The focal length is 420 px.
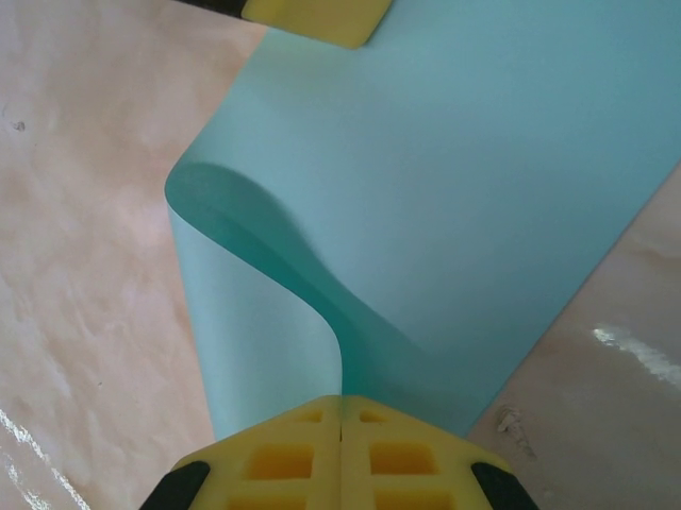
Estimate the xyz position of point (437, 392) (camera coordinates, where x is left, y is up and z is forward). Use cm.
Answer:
(-2.2, -3.0, 9.4)

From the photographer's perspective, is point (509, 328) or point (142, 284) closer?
point (509, 328)

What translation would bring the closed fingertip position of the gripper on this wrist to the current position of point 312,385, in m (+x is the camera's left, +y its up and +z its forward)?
(0.008, 0.005, 0.007)

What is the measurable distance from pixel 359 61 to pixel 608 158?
5.8 centimetres

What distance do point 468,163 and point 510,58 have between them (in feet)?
0.076

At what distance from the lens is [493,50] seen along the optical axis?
0.088m

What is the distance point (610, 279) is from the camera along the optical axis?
3.26 inches

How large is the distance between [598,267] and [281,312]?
7.0 cm

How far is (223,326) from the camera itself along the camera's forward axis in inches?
4.22

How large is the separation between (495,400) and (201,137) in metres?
0.100

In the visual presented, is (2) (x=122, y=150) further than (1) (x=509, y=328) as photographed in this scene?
Yes

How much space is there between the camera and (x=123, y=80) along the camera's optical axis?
126 millimetres

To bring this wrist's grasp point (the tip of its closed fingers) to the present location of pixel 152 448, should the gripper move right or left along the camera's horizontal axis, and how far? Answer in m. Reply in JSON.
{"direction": "left", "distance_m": 0.059}

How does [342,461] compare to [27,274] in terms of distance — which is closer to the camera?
[342,461]

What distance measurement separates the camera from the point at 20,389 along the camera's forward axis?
0.149m

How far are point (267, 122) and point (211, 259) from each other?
0.038 metres

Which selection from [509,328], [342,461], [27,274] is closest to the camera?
[342,461]

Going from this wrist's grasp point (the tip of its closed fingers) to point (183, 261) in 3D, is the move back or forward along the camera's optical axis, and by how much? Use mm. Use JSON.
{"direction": "forward", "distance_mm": 20}

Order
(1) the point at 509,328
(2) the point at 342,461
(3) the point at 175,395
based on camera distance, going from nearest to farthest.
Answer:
(2) the point at 342,461
(1) the point at 509,328
(3) the point at 175,395

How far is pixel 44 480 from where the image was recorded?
14.6cm

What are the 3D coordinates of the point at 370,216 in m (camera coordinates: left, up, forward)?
(-0.007, 0.010, 0.097)

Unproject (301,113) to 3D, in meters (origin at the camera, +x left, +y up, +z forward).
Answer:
(0.010, 0.036, 0.103)

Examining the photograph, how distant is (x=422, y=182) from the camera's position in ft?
0.305

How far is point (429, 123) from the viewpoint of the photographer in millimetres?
93

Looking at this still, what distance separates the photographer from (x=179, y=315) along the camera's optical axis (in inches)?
4.80

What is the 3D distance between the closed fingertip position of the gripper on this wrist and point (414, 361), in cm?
2.0

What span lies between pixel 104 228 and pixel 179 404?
60 millimetres
